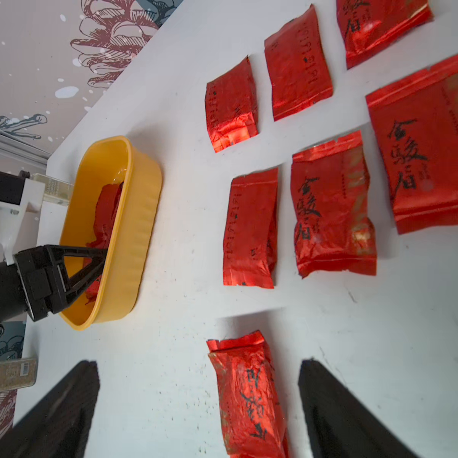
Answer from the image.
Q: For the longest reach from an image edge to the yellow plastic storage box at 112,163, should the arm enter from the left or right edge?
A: right
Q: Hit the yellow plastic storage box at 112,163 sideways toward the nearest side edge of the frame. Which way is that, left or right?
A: left
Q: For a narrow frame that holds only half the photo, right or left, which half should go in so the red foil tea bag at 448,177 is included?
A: right
